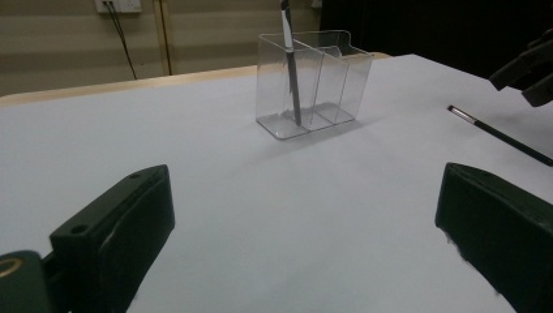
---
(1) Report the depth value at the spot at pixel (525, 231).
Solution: Around 6.2 cm.
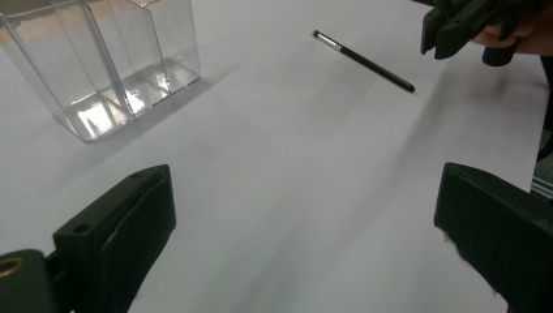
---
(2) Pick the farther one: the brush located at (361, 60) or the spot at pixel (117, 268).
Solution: That's the brush located at (361, 60).
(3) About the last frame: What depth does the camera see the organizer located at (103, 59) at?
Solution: That's 20.0 cm.
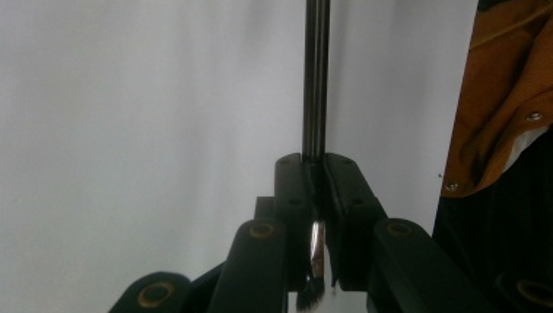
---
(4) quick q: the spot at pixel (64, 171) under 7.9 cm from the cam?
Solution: no
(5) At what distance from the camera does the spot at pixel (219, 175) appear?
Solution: The camera is 17.4 cm from the spot at pixel (219, 175).
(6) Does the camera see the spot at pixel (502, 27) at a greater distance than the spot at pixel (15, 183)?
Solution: yes
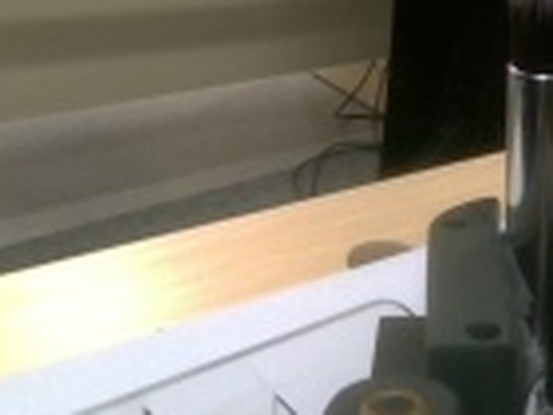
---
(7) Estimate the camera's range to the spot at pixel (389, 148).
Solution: It's about 153.7 cm away.
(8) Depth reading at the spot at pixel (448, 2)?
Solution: Roughly 141.0 cm from the viewpoint.
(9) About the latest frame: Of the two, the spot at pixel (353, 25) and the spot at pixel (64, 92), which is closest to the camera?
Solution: The spot at pixel (64, 92) is nearer the lens.
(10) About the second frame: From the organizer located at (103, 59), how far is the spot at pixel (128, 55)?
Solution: The distance is about 1.9 cm.
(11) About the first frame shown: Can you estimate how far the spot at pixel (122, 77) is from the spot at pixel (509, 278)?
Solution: I'd say 156.1 cm.
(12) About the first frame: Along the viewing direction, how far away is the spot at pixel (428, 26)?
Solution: Roughly 117.6 cm from the viewpoint.
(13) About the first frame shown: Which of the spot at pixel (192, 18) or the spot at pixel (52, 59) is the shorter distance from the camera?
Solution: The spot at pixel (52, 59) is closer.
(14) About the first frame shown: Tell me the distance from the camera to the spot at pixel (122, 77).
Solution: I'd say 134.8 cm.
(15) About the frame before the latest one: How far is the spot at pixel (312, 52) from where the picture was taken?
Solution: That's 8.4 cm.
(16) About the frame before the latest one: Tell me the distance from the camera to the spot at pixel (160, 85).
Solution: 17.7 cm or so.
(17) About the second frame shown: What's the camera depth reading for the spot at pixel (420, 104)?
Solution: I'd say 28.9 cm.
